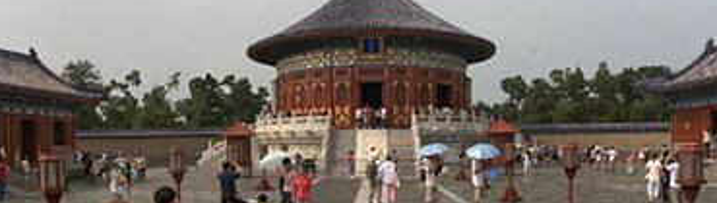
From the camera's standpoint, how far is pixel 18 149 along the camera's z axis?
35.9 metres

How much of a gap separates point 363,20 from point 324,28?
2131mm

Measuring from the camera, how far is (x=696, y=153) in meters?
11.8

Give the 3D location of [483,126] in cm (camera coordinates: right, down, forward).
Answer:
(594, 119, 4422)

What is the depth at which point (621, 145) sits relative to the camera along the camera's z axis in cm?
4981

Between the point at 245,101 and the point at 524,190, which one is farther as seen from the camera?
the point at 245,101

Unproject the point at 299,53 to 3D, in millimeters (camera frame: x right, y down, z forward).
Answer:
(-3119, -2563, 49085)

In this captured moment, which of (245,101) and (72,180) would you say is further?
(245,101)

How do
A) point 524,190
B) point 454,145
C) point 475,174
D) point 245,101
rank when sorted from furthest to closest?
point 245,101
point 454,145
point 524,190
point 475,174

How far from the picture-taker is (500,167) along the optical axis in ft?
129

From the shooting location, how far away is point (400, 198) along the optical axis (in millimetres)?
25145

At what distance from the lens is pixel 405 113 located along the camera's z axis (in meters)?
46.7

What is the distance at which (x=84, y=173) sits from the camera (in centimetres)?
3925

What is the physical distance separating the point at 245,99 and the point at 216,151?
30676 millimetres

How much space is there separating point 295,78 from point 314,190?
2119 centimetres

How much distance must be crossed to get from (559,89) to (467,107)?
2228 centimetres

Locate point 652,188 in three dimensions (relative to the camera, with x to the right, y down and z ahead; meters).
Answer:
(6.79, 2.01, 21.52)

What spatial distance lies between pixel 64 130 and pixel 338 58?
13.9 metres

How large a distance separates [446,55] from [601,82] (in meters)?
24.0

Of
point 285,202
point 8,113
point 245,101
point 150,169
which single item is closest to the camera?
point 285,202

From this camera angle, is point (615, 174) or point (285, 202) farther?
point (615, 174)

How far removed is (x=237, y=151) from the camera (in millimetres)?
38568

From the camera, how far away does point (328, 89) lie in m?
46.9
